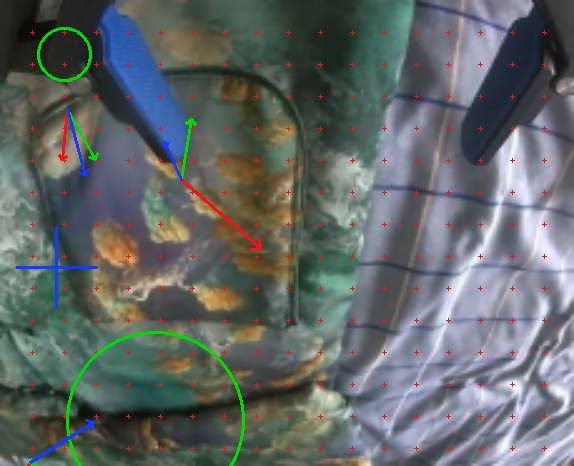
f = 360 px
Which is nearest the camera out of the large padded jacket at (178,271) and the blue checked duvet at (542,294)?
large padded jacket
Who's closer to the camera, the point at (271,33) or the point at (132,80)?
point at (132,80)
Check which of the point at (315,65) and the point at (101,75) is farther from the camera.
point at (315,65)
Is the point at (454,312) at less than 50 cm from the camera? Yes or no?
Yes.
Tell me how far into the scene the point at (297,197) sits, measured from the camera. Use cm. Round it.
16
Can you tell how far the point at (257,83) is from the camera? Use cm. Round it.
13
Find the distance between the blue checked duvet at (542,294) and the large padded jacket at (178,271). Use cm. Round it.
26
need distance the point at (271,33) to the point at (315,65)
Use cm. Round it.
2
